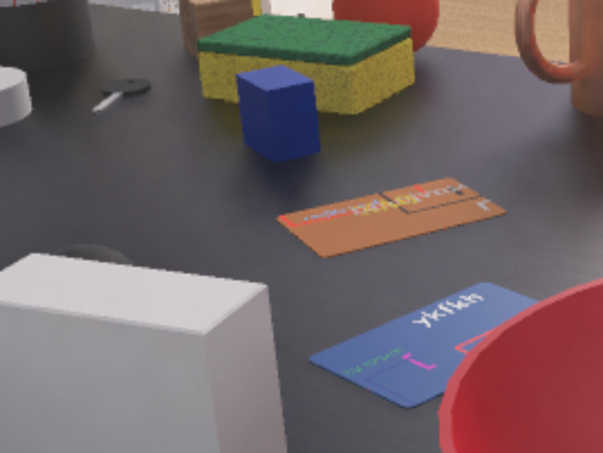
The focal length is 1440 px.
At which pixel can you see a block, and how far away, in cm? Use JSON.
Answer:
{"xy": [279, 113], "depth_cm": 69.4}

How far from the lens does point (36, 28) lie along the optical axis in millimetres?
891

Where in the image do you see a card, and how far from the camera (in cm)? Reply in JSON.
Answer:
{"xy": [388, 216], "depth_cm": 61.9}

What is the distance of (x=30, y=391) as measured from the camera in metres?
0.409

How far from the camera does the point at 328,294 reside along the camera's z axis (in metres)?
0.551

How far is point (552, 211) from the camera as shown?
1.996 feet
